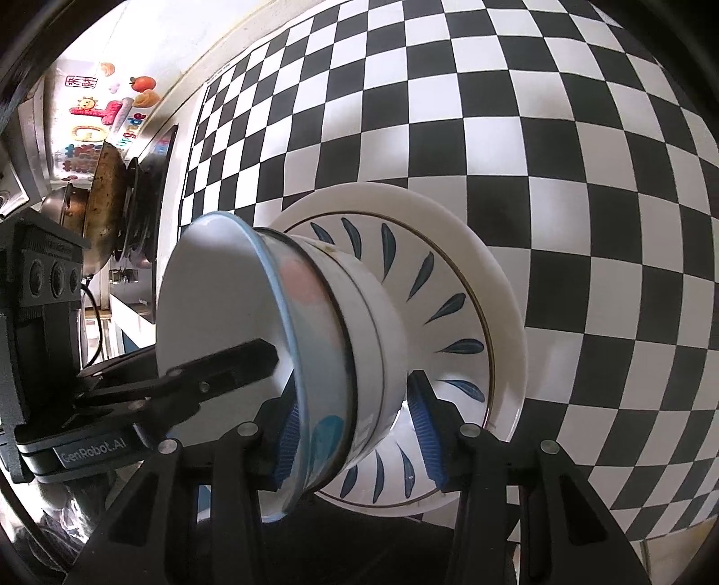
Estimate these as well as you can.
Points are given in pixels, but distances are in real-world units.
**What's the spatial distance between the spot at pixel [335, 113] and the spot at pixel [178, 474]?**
23.0 cm

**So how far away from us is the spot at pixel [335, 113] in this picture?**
17.4 cm

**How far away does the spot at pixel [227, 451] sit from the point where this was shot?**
7.0 cm

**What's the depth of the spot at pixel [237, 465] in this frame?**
6.3 cm

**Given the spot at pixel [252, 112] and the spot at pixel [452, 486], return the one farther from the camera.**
the spot at pixel [252, 112]

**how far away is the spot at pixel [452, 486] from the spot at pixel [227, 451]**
6.8 cm

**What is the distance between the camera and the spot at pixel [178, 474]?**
5.7 cm

